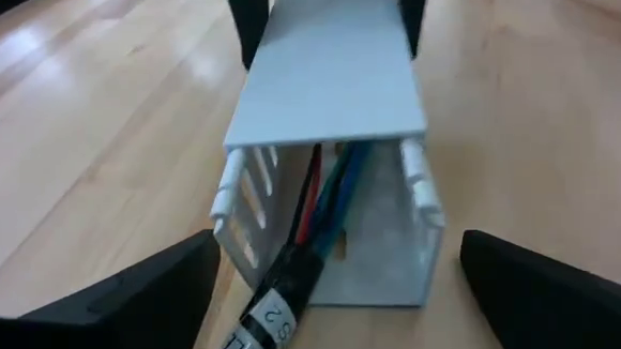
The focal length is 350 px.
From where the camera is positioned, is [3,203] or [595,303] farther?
[3,203]

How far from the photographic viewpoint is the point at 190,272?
85mm

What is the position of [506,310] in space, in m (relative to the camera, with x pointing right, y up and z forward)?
(0.049, -0.034, 0.085)

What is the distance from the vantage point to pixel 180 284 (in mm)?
80

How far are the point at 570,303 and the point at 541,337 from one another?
0.013 meters

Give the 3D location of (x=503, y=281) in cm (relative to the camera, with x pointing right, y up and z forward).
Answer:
(4.9, -2.7, 8.6)

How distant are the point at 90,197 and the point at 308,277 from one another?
0.408 feet

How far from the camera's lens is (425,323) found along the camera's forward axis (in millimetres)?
105

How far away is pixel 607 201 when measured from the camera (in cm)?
12.8

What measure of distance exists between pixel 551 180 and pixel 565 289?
3.37 inches

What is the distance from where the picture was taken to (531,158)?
0.481 feet

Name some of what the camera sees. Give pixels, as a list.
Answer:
- cables (319, 197)
- white label (268, 310)

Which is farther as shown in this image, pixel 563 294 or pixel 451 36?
pixel 451 36

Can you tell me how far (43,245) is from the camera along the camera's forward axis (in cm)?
14.9

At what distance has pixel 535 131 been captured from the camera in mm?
158

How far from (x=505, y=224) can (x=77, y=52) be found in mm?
321

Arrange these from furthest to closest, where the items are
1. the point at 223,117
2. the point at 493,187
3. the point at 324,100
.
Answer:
1. the point at 223,117
2. the point at 493,187
3. the point at 324,100

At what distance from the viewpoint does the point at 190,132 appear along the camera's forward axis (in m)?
0.191
